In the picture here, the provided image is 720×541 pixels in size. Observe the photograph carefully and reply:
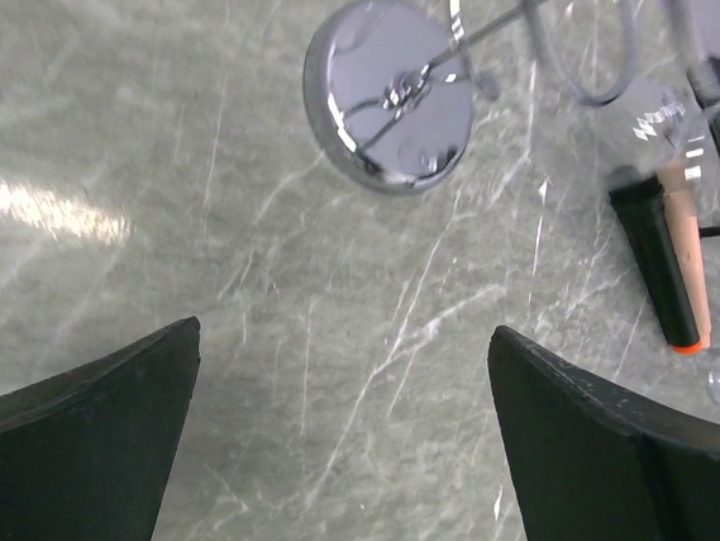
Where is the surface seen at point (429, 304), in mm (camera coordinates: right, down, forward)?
(57, 28, 409)

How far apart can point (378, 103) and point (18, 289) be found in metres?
0.256

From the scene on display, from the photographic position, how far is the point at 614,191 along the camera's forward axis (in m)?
0.542

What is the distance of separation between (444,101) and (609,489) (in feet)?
1.184

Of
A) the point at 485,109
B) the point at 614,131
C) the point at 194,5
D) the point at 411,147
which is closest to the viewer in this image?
the point at 194,5

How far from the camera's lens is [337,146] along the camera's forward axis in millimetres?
355

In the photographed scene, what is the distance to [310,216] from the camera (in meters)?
0.354

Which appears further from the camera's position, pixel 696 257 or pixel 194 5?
pixel 696 257

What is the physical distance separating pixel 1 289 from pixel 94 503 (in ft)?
0.723

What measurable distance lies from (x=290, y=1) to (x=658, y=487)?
1.212ft

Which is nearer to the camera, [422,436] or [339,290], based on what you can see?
[339,290]

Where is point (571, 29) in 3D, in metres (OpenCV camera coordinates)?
(0.220, -0.250, 0.513)

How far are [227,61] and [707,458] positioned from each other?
338 millimetres

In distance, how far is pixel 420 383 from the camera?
1.324ft

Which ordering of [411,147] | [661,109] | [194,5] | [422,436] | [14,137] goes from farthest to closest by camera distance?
[661,109] > [422,436] > [411,147] > [194,5] > [14,137]

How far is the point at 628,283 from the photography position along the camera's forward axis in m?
0.559

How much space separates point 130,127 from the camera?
0.294m

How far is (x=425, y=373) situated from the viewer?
406 mm

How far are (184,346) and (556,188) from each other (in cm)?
44.6

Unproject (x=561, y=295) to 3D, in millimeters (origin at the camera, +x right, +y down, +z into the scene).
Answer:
(203, 26, 498)

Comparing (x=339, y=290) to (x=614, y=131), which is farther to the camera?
(x=614, y=131)

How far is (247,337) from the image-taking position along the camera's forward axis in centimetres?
32.9

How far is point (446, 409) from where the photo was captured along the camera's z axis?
0.417m
